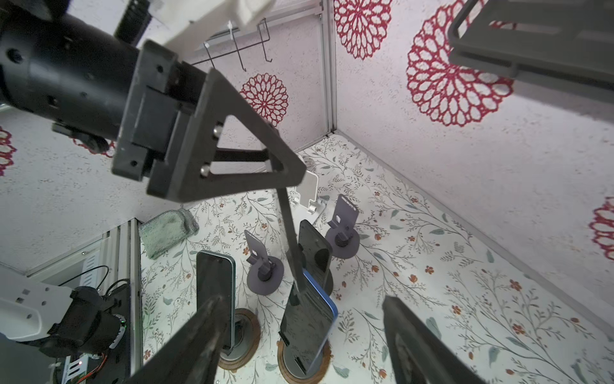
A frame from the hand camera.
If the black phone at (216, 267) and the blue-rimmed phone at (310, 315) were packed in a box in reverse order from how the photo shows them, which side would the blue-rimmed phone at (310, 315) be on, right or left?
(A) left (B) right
(A)
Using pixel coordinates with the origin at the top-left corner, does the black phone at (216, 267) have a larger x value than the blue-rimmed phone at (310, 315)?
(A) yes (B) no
(B)
